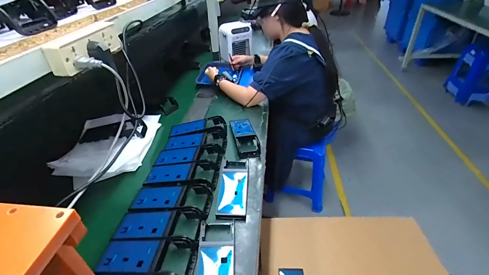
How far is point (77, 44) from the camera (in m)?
0.461
